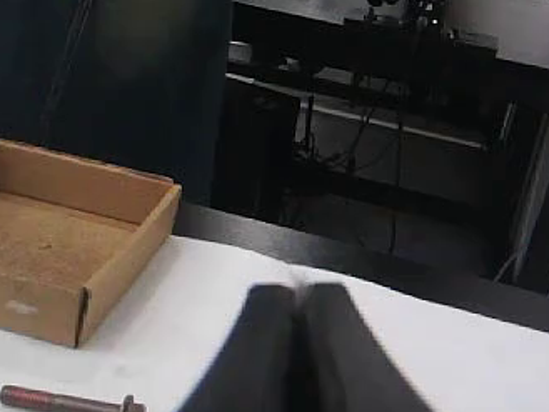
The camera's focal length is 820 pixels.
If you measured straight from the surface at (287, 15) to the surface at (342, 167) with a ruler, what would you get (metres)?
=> 1.203 metres
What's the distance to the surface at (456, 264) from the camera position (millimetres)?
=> 2130 millimetres or so.
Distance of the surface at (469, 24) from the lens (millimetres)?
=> Approximately 1485 millimetres.
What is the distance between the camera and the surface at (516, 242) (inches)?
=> That's 80.7 inches.
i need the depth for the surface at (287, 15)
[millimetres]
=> I'd say 1350 millimetres.
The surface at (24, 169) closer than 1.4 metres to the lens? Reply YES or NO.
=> YES
